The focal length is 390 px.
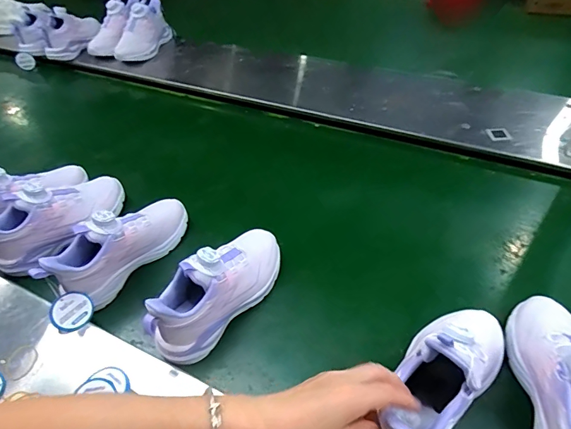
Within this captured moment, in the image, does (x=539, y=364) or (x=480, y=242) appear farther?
(x=480, y=242)

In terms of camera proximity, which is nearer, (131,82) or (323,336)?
(323,336)

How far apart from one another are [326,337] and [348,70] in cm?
67.2

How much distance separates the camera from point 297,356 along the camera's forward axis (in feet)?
1.648

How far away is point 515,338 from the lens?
0.468m

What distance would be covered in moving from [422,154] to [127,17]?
2.748ft

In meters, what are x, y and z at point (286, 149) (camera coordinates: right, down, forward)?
(0.002, -0.133, 0.807)

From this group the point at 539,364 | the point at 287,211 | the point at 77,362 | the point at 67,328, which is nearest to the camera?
the point at 539,364

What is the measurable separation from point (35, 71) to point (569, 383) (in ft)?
4.381

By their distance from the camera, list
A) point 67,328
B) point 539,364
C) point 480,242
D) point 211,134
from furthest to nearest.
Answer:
point 211,134 > point 480,242 > point 67,328 > point 539,364

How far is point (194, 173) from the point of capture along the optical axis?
79.0cm

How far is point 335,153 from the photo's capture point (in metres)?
0.787

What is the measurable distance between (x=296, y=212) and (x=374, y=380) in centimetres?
42.3

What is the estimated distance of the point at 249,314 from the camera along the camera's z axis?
542 millimetres

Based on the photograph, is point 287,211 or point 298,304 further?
point 287,211

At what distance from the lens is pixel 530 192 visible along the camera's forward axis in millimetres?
679

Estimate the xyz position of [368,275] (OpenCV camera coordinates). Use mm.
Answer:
(121, 89, 569)

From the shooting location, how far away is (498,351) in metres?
0.460

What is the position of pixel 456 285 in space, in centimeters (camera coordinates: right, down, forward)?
(24.2, 10.0, 55.4)

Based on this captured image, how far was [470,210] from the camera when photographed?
26.21 inches

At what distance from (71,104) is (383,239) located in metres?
0.911

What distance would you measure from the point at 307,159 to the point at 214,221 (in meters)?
0.223

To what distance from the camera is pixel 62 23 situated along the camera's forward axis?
1020mm
